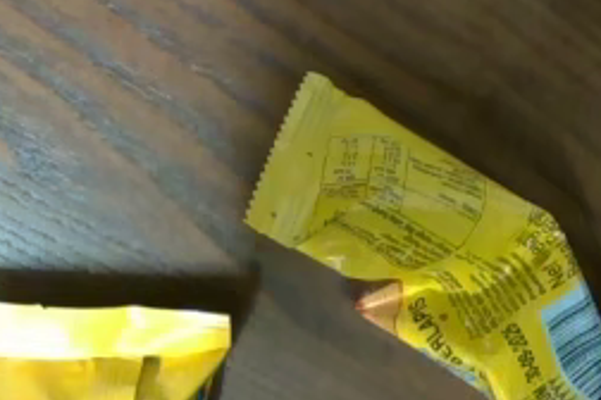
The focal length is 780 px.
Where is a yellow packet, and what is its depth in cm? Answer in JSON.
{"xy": [373, 201], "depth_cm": 16.0}
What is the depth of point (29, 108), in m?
0.19
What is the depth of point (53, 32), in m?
0.19
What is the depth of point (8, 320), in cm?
17.7
